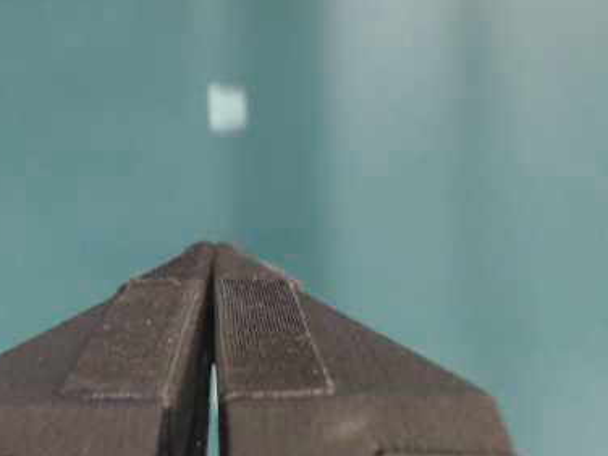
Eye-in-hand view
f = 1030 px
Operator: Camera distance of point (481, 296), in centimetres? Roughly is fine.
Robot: 30 centimeters
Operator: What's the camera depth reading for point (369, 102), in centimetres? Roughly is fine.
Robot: 31 centimeters
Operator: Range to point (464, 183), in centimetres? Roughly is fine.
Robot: 31 centimeters
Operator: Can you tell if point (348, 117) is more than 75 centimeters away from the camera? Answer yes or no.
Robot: No
